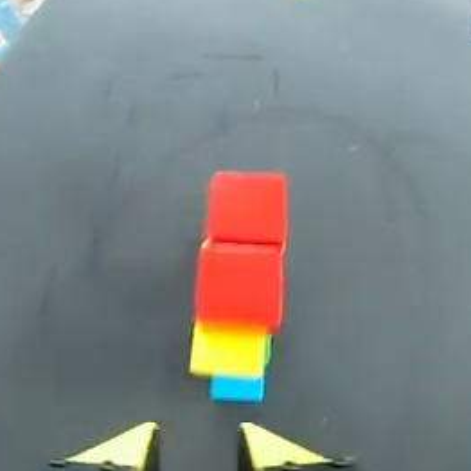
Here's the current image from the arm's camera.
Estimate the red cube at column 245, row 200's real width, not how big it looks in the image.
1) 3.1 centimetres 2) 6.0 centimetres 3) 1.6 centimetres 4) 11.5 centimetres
1) 3.1 centimetres
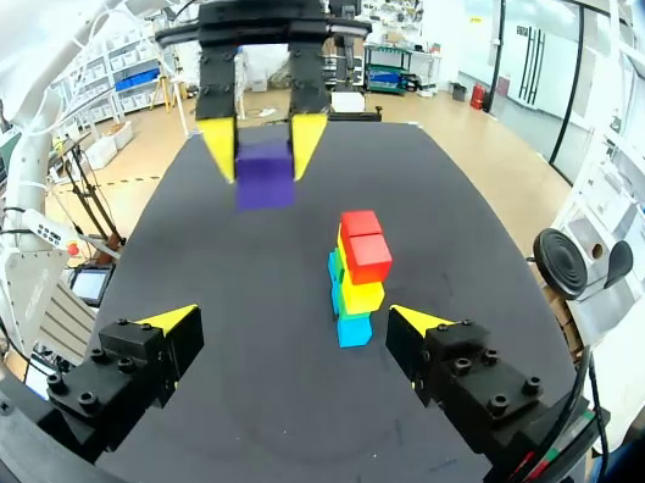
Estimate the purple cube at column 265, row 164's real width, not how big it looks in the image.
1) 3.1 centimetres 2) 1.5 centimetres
1) 3.1 centimetres
